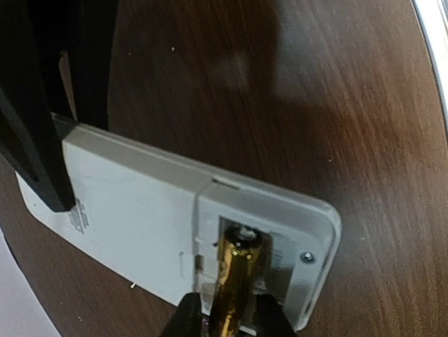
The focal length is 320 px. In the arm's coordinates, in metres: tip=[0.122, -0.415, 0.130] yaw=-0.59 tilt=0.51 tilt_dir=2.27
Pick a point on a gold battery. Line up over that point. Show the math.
Gold battery: at (241, 242)
Going straight down, the gripper lands at: (228, 307)
Error right in the picture ≈ 0.006 m
Error up in the picture ≈ 0.032 m
Picture right, in the arm's axes = (cos(yaw), sin(yaw)) = (cos(-0.59), sin(-0.59)) = (0.831, -0.556)
Picture up, in the arm's axes = (-sin(yaw), cos(yaw)) = (0.556, 0.831)
Move = error right × picture right + error up × picture up = 0.006 × (0.831, -0.556) + 0.032 × (0.556, 0.831) = (0.023, 0.023) m
New position = tip + move = (0.122, -0.415) + (0.023, 0.023) = (0.145, -0.392) m
Distance to move = √(0.023² + 0.023²) = 0.033 m
Lined up before moving (within 0.02 m)? 0.033 ≥ 0.02, so no
